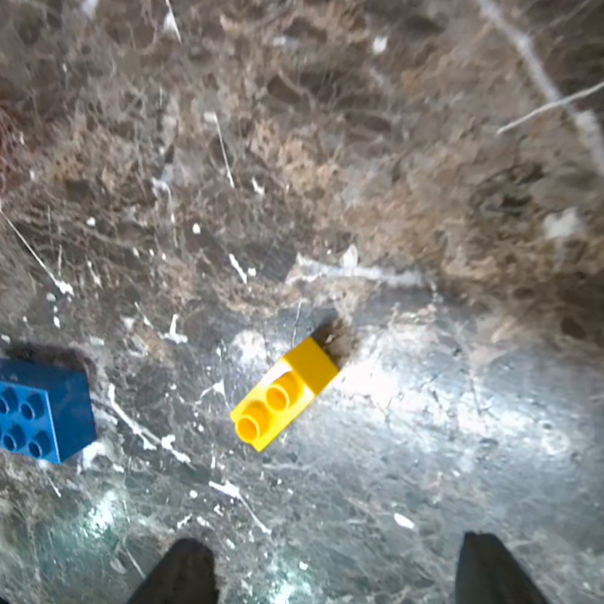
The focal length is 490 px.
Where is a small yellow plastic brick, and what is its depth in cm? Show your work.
Location: (296, 380)
Opposite edges: (239, 437), (324, 352)
Size in pixels = √((324 − 239)² + (437 − 352)²) = 120 px
True size ≈ 3.7 cm
Depth = focal length × true size / size in pixels = 490 × 3.7 / 120 = 15.1 cm
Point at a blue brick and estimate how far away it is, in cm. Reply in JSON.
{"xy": [24, 404], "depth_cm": 20.2}
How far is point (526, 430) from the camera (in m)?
0.15
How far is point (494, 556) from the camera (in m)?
0.09
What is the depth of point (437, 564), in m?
0.17
